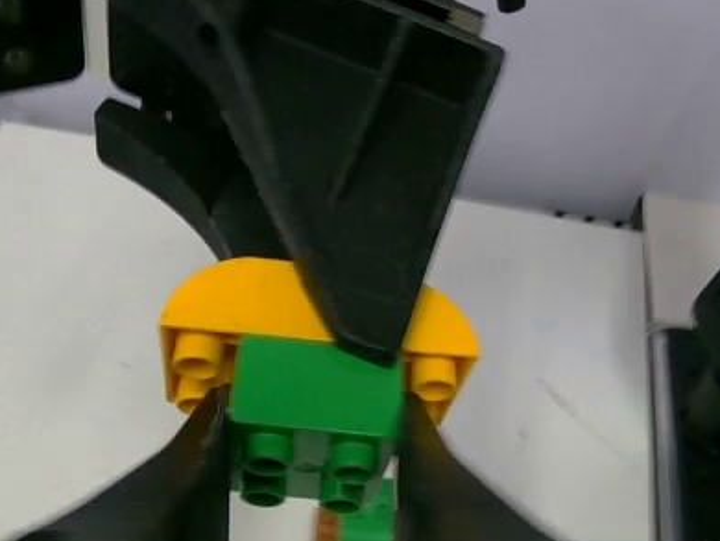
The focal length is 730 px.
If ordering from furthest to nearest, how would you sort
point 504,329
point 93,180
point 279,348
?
1. point 93,180
2. point 504,329
3. point 279,348

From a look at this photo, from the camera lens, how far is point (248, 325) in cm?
14.1

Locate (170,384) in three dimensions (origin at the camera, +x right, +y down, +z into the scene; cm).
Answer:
(-4.0, 2.4, 15.0)

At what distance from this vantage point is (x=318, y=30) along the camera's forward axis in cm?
17.1

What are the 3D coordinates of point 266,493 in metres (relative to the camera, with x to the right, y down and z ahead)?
(-0.019, 0.046, 0.146)

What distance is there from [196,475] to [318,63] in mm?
106

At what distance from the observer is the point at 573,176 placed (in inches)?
29.13

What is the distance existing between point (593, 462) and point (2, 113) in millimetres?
719

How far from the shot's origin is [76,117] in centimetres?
82.0

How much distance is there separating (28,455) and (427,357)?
0.44m

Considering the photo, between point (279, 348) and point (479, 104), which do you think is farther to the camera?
point (479, 104)

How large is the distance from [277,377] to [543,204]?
2.199 ft

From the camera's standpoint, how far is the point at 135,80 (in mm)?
209

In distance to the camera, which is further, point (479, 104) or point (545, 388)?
point (545, 388)

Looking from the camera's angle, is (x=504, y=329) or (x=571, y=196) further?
(x=571, y=196)

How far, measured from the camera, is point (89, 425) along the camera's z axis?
0.51m

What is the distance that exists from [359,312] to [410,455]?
1.39 inches

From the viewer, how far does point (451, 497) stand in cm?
9.1

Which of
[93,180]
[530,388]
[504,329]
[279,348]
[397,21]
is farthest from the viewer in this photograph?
[93,180]

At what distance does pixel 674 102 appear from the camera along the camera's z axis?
2.203 feet

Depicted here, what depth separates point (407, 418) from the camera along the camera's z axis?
13.0 cm

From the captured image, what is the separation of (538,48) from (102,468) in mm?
507

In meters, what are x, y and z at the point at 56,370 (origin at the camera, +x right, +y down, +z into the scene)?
(-0.234, 0.077, 0.547)
